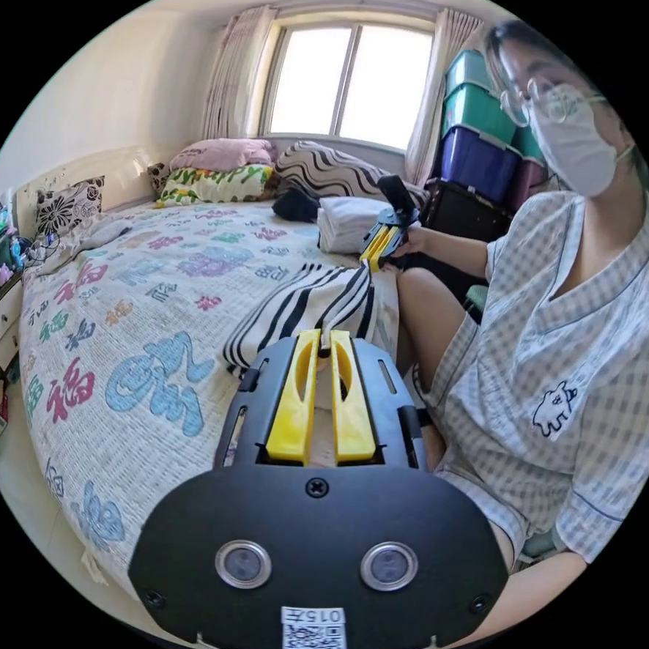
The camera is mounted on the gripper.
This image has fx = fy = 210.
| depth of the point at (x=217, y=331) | 32 centimeters. |
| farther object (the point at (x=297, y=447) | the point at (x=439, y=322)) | The point at (x=439, y=322). |
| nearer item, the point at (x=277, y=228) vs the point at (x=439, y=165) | The point at (x=277, y=228). |
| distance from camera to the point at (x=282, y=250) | 61 centimeters. |
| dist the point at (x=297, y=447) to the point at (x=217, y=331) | 32 centimeters. |
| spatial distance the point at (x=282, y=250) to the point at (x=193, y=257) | 27 centimeters. |
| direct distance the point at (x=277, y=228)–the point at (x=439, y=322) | 69 centimeters. |
